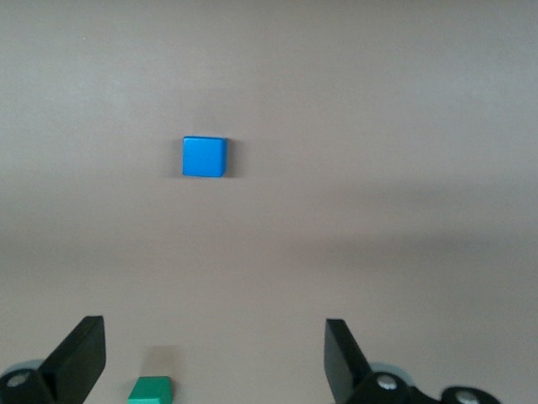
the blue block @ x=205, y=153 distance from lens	46.0 cm
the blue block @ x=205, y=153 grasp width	5.2 cm
